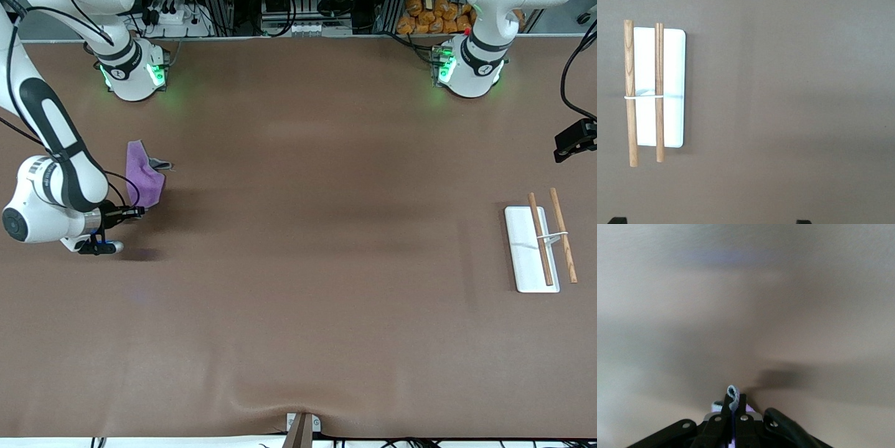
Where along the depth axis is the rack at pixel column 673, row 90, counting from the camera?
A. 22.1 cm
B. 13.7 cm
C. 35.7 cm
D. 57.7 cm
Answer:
D. 57.7 cm
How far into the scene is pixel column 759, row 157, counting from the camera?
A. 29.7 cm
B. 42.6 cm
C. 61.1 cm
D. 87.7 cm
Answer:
C. 61.1 cm
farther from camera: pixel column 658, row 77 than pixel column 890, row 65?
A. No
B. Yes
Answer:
A. No
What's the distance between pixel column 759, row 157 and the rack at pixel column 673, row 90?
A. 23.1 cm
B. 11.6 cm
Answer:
A. 23.1 cm
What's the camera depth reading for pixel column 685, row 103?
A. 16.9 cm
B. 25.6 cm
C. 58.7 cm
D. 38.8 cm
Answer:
C. 58.7 cm
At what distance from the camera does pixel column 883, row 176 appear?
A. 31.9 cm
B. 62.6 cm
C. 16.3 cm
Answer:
B. 62.6 cm
